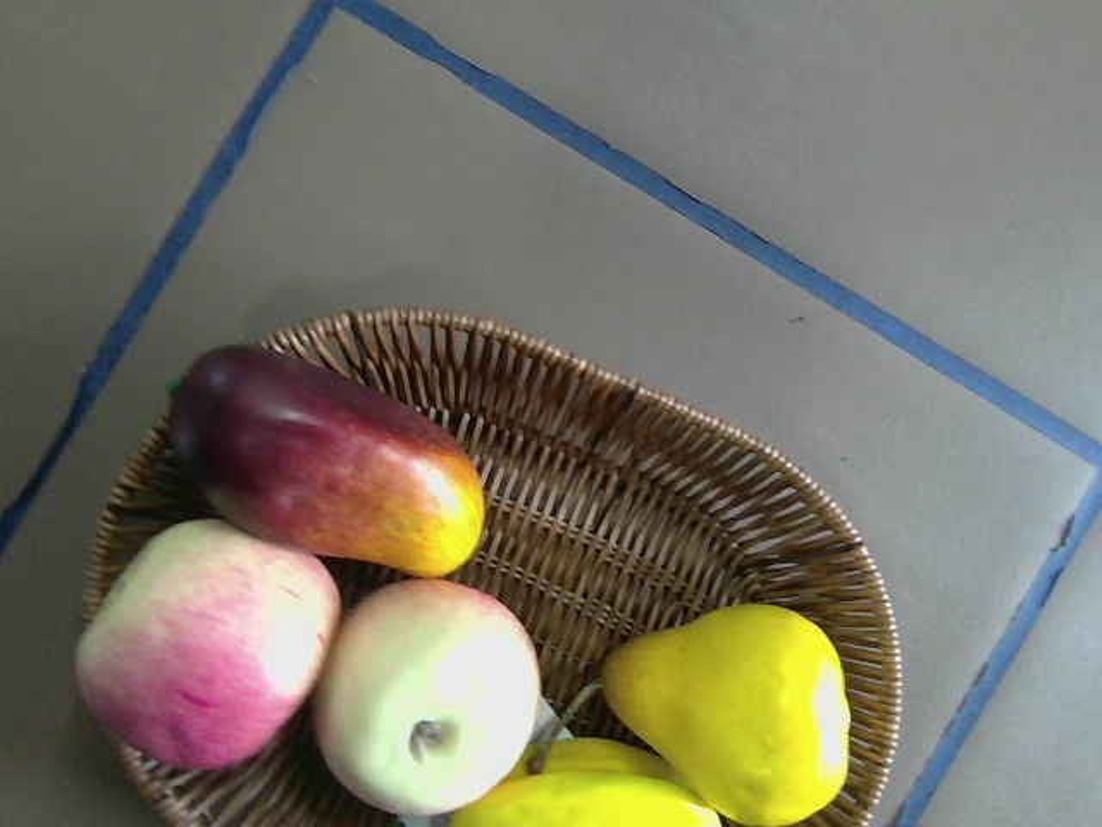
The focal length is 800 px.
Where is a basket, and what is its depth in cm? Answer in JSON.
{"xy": [641, 516], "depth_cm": 33.6}
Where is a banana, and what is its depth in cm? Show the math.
Location: (572, 796)
Endpoints: (481, 798), (698, 798)
Span in pixels = 698 - 481 = 217 px
Real span ~ 7.8 cm
Depth = focal length * real span / span in pixels = 800 * 7.8 / 217 = 28.8 cm
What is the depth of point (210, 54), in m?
0.33
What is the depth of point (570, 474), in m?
0.33
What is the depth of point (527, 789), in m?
0.28
